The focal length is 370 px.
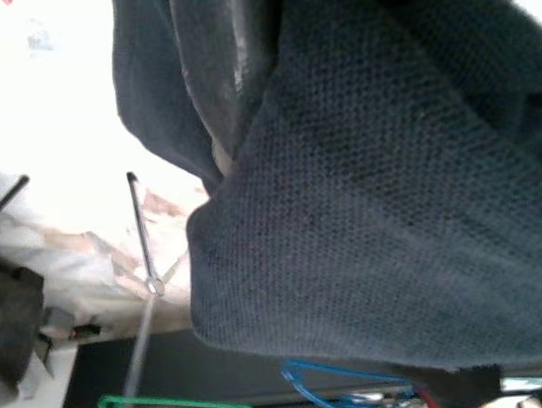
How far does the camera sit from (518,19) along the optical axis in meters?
0.054

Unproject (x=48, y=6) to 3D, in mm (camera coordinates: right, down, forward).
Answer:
(-504, -448, 833)

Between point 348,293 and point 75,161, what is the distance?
52.29 inches

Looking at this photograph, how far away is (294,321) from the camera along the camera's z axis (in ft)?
0.212

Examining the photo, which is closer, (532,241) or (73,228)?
(532,241)

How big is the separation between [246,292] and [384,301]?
2.4 centimetres

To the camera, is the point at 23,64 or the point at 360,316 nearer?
the point at 360,316

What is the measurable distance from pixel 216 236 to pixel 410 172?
0.034 m

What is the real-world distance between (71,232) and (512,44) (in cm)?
169.1

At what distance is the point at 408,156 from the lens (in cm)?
5.6

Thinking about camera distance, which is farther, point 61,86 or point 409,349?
point 61,86

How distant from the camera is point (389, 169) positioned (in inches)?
2.23

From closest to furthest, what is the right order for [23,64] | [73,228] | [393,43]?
[393,43]
[23,64]
[73,228]

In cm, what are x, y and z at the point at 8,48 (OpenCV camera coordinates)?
(-64.7, -38.3, 90.4)

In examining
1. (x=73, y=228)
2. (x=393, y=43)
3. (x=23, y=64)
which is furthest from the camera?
(x=73, y=228)

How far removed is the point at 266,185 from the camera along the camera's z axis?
0.199 ft

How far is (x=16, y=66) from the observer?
0.938 metres

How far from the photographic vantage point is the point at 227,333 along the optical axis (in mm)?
68

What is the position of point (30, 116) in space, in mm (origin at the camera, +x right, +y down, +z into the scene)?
(-702, -256, 1061)

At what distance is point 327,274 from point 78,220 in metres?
1.589

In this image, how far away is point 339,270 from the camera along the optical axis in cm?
6.1

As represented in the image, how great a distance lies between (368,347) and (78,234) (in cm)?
166.9

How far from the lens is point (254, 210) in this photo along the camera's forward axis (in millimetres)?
61
